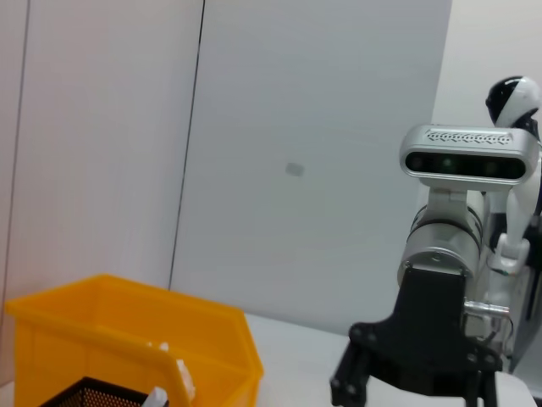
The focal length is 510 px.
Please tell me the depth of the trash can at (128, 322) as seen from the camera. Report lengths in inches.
23.2in.
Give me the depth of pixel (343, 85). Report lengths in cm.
84.6cm.
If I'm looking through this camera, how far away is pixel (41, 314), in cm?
47.2cm.
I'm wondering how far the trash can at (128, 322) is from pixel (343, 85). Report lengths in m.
0.504m.
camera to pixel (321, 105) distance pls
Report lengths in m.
0.856m.
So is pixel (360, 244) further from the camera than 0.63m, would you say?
Yes.
